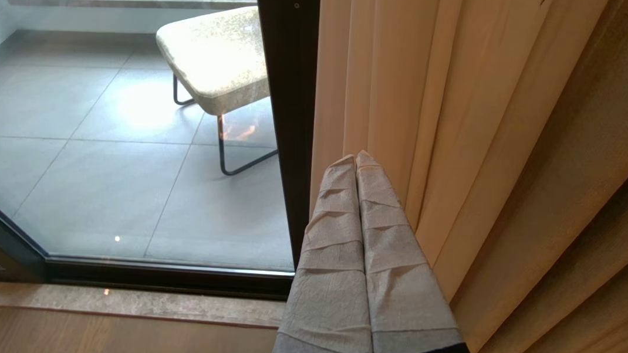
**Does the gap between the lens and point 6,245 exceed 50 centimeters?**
yes

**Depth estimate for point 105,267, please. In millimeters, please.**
1222

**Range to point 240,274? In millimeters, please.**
1177

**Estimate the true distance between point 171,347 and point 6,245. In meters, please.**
0.556

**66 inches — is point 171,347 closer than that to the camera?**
yes

